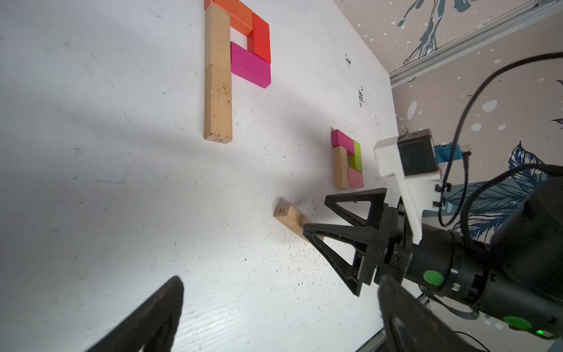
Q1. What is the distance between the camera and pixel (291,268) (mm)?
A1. I'd estimate 258 millimetres.

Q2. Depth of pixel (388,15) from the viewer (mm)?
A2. I'd say 583 millimetres.

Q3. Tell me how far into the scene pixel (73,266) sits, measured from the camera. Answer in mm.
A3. Close to 128 millimetres.

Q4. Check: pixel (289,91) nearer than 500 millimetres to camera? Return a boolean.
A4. true

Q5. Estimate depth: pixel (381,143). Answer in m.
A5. Pixel (381,143) sits about 0.182 metres away.

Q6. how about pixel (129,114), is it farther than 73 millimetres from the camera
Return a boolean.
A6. true

